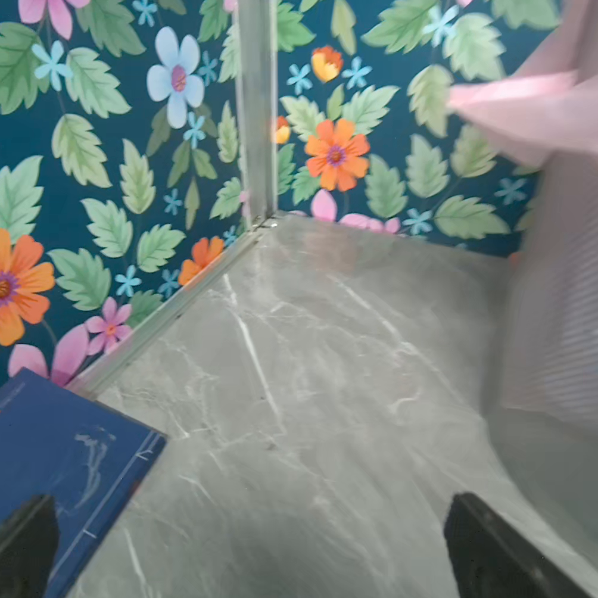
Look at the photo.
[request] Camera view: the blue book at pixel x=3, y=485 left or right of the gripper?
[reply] left
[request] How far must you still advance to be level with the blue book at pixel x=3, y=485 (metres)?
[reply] 0.111
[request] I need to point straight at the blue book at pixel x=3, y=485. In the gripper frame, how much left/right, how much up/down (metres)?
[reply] left: 0.154 and down: 0.125
